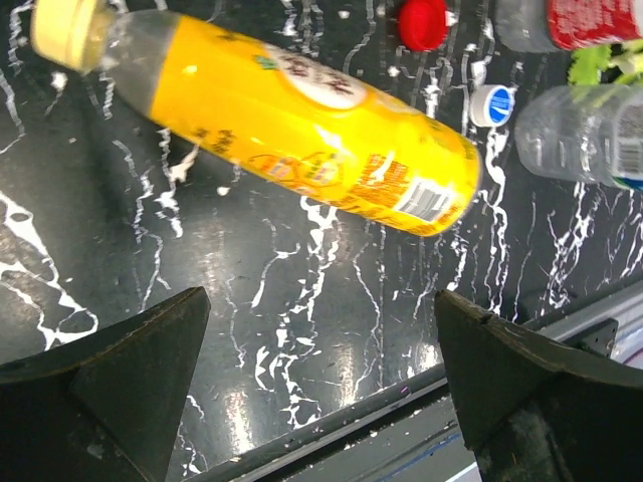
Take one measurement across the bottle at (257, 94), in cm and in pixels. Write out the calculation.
Actual span ≈ 5.5 cm
Edge pixels: (228, 160), (278, 48)
Span in the image = √((278 - 228)² + (160 - 48)²) = 123 px
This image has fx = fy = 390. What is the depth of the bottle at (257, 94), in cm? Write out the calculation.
Depth = focal length × actual span / span in the image = 390 × 5.5 / 123 = 17.4 cm
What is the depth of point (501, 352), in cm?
9.3
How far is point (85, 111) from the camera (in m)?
0.184
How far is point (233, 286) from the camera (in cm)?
24.7
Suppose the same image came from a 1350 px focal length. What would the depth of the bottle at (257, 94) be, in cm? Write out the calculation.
Depth = focal length × actual span / span in the image = 1350 × 5.5 / 123 = 60.4 cm
